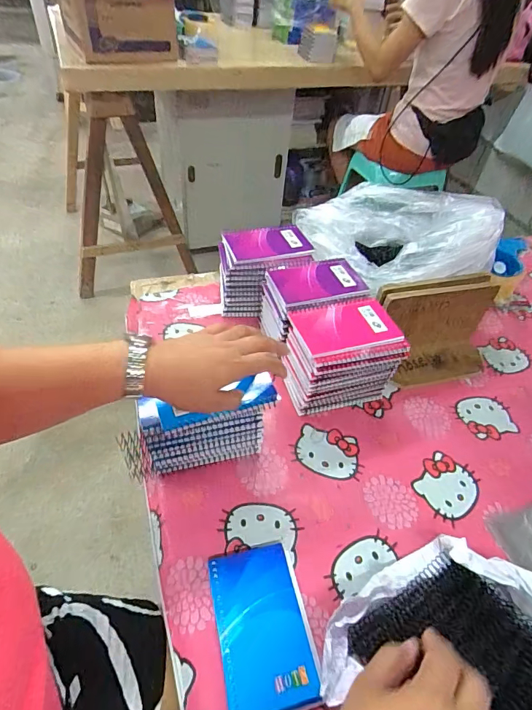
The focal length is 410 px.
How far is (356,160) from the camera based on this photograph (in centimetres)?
152.1

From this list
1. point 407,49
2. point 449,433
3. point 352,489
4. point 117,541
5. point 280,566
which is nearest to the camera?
point 280,566

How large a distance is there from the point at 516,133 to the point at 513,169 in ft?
0.45

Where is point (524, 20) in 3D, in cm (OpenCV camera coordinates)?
(95.7, -124.1, 153.5)

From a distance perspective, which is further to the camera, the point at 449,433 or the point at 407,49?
the point at 407,49

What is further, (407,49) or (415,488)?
(407,49)

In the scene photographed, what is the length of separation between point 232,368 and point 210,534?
0.19 metres

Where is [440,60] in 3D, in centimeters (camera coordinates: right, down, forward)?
(49.7, -83.9, 117.8)

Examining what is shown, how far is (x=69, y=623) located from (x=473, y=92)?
1538mm

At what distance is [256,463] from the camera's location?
0.52 metres

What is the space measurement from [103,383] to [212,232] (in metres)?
1.87

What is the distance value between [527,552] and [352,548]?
7.86 inches

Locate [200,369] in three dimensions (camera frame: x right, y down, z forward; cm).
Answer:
(-6.2, 1.4, 38.6)

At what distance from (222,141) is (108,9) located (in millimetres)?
548

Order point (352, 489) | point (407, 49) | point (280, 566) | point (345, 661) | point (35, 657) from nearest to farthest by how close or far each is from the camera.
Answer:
point (35, 657) < point (345, 661) < point (280, 566) < point (352, 489) < point (407, 49)

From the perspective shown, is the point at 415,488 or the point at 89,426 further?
the point at 89,426

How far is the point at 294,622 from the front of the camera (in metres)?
0.40

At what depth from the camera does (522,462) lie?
0.55 metres

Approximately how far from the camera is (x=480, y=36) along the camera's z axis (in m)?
1.11

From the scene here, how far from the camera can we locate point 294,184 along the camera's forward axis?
2.09 meters

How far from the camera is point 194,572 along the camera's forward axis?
1.412 ft

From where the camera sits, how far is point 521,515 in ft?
1.60

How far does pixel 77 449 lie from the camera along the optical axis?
1.26m
